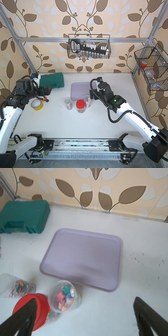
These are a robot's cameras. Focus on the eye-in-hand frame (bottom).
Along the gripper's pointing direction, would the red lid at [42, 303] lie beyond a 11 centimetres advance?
No.
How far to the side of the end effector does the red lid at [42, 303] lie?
It comes to 9.5 centimetres left.
